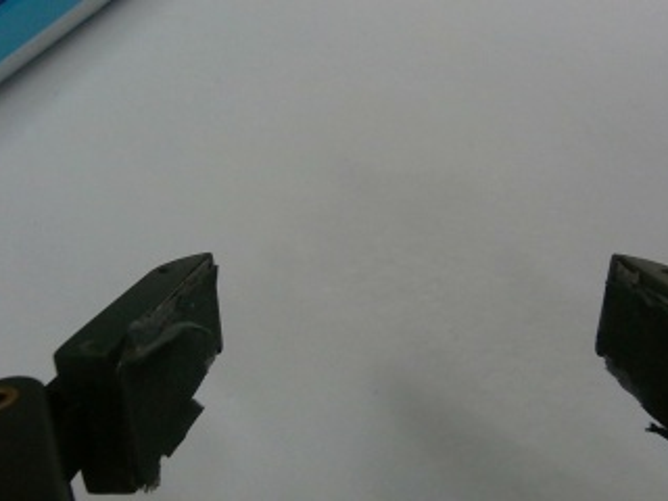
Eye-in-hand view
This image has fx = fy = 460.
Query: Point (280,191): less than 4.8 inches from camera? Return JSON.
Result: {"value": false}
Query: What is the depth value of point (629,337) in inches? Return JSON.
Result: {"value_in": 3.1}
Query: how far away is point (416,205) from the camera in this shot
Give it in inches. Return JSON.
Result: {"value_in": 7.7}
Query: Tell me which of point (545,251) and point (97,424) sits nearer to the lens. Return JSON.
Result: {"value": "point (97,424)"}
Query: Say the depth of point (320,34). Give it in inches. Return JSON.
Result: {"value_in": 10.6}
